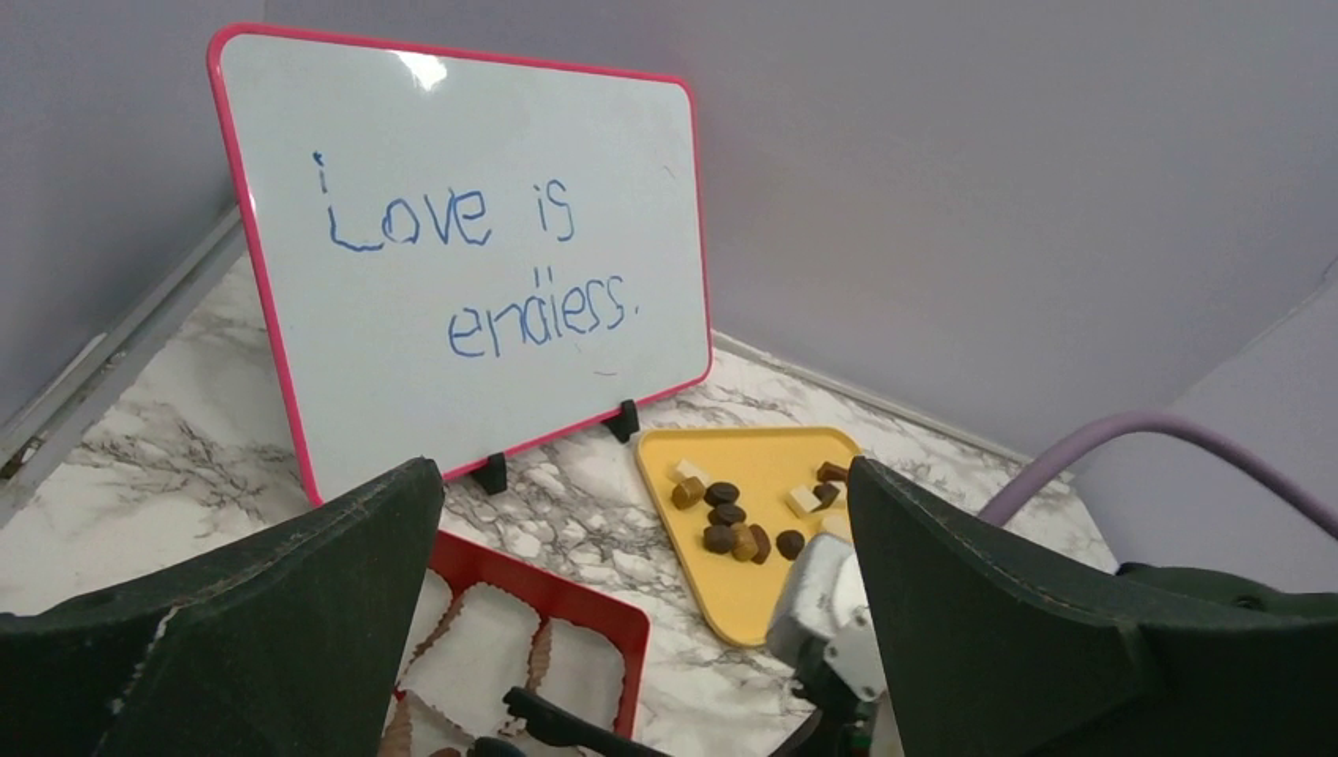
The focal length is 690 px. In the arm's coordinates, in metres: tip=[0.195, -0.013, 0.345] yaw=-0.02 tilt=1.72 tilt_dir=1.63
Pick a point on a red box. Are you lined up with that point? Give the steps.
Red box: at (466, 563)
Where the gripper would land, going straight down: below the image
Gap right in the image ≈ 0.003 m
Gap up in the image ≈ 0.164 m
Image right, in the arm's axes = (cos(yaw), sin(yaw)) = (cos(-0.02), sin(-0.02)) = (1.000, -0.020)
Image up, in the arm's axes = (-sin(yaw), cos(yaw)) = (0.020, 1.000)
Move = gap right × image right + gap up × image up = 0.003 × (1.000, -0.020) + 0.164 × (0.020, 1.000) = (0.006, 0.164) m
New position = tip + move = (0.195, -0.013) + (0.006, 0.164) = (0.201, 0.151) m
Length of the move = √(0.006² + 0.164²) = 0.164 m
Lined up (within 0.02 m)? 0.164 ≥ 0.02, so no
